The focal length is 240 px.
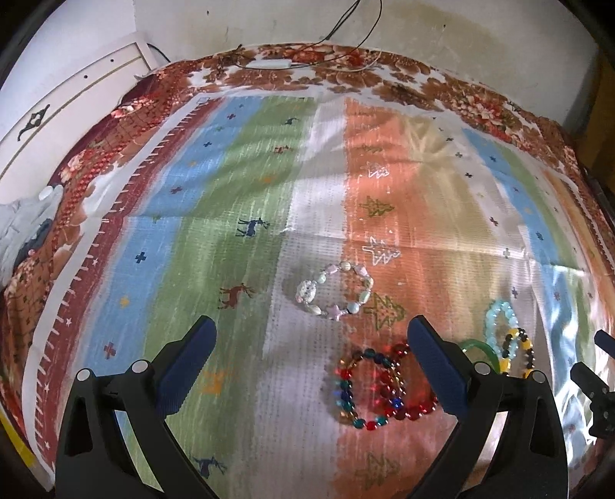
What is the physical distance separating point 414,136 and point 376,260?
0.313 m

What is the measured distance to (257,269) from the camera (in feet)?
0.741

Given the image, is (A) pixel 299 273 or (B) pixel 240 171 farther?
(B) pixel 240 171

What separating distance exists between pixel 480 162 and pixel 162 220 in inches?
22.57

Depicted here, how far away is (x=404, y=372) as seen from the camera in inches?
7.00

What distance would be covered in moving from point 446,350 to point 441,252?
0.201 metres

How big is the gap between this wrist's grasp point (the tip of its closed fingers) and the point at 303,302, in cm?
8.1

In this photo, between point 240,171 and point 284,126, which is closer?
point 240,171

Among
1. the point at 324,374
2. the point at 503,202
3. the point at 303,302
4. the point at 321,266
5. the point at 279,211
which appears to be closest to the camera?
the point at 324,374

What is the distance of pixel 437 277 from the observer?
0.230 meters

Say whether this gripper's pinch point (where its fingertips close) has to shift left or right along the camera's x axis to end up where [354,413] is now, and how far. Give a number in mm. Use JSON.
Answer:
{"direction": "right", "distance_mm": 34}

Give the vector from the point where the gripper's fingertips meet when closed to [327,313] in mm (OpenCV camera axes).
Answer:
(14, 19, 75)

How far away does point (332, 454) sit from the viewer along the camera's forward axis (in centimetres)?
13.6

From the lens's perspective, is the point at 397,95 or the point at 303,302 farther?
the point at 397,95

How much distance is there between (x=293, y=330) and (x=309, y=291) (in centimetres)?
3.9

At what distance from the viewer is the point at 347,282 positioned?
0.224 meters

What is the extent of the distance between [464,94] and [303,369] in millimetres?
922

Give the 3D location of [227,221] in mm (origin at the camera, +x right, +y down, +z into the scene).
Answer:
(-96, -36, 256)

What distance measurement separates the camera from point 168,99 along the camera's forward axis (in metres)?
0.472

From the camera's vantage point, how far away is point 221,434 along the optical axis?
13.7 centimetres

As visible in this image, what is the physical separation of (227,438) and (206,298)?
0.130m

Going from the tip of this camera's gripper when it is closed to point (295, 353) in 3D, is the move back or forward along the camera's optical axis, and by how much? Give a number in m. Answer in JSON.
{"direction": "forward", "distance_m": 0.053}

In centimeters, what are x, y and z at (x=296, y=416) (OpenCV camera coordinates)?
(-1.2, 12.8, 15.3)

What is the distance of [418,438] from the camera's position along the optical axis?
0.470 feet

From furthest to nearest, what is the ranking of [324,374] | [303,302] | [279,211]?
[279,211] > [303,302] > [324,374]

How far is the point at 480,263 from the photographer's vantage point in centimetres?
24.0

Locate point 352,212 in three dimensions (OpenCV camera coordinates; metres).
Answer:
(0.048, -0.048, 0.274)
